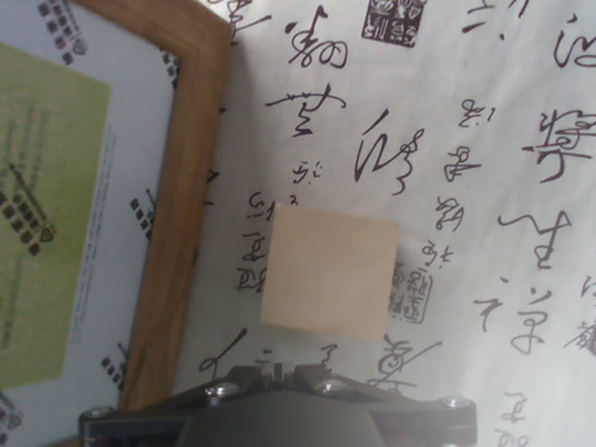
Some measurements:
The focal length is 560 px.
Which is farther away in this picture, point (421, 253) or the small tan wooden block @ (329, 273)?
point (421, 253)

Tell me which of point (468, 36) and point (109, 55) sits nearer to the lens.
point (109, 55)

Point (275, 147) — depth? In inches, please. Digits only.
13.3

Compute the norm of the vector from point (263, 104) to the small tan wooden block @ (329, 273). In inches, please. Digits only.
4.7

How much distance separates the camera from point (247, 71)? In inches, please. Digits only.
13.4

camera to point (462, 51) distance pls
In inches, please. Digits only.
13.2

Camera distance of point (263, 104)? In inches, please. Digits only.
13.3

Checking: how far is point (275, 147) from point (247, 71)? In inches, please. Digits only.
1.9

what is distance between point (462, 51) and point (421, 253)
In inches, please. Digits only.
4.8

